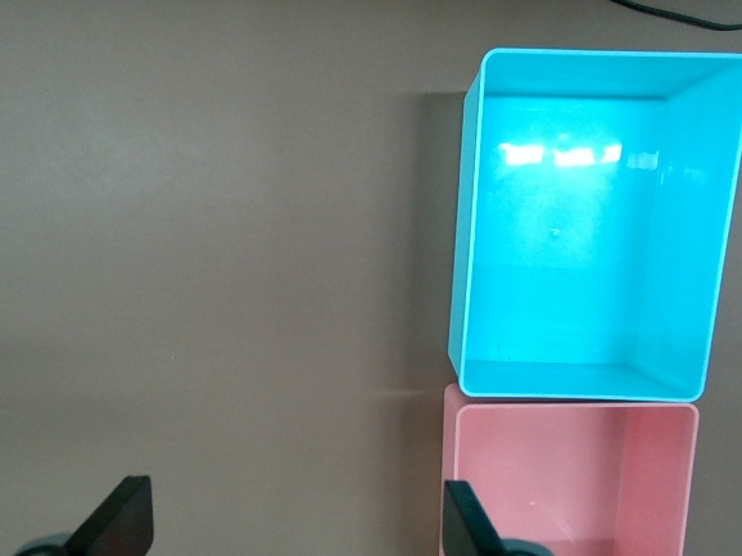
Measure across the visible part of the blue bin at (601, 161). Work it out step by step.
True size ≈ 31.8 cm
Edges: (584, 396), (607, 52)
Apparent size = √((607 - 584)² + (396 - 52)²) = 345 px
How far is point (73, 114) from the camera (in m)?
0.543
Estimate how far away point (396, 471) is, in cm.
60.3
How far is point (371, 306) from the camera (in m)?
0.573
